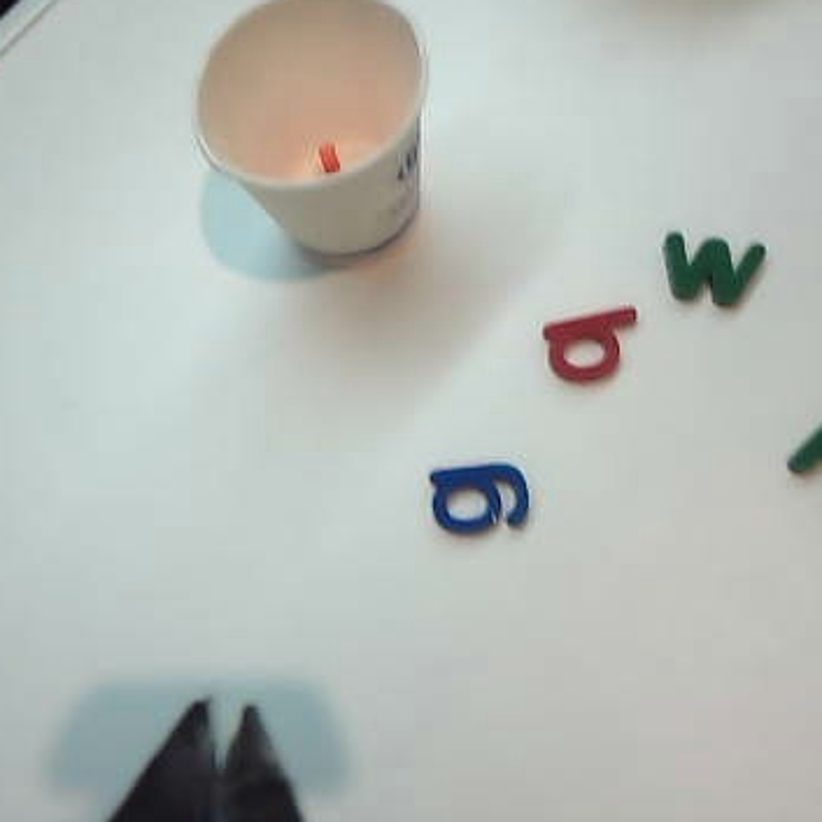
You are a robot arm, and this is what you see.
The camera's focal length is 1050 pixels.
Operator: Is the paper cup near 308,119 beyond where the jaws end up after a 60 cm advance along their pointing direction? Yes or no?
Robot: No.
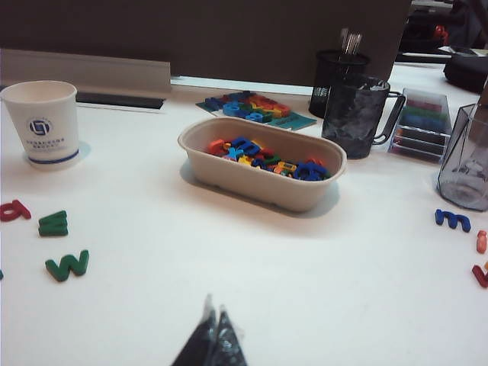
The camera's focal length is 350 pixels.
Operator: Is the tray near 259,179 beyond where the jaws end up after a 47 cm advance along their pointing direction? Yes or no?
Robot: No.
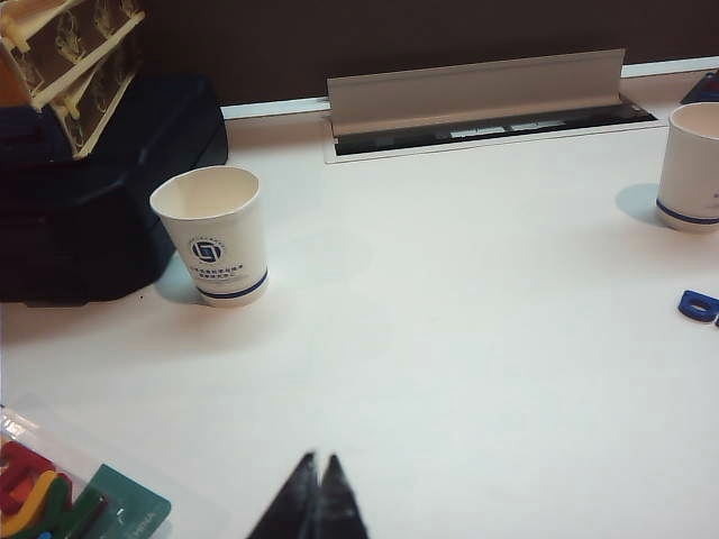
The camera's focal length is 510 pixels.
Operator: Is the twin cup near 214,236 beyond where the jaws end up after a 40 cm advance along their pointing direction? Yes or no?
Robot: No.
